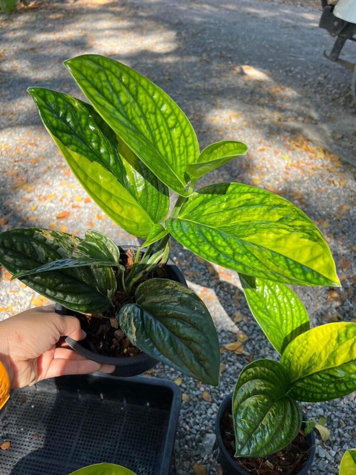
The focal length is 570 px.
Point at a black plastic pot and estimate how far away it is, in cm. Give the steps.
Pixel: (121, 361)
Edges: (104, 363), (171, 260)
Size in pixels = sqrt((171 - 104)^2 + (363 - 260)^2) = 123 px
Physical size ≈ 14.5 cm
Distance from the camera = focal length * physical size / size in pixels = 570 * 14.5 / 123 = 67.2 cm
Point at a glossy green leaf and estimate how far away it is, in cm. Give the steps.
Pixel: (254, 234)
Edges: (181, 207), (333, 264)
Size in pixels = sqrt((333 - 181)^2 + (264 - 207)^2) = 162 px
Physical size ≈ 14.9 cm
Distance from the camera = focal length * physical size / size in pixels = 570 * 14.9 / 162 = 52.4 cm
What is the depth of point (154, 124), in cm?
57.8
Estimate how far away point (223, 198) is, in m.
0.571
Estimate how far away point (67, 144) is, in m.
0.571
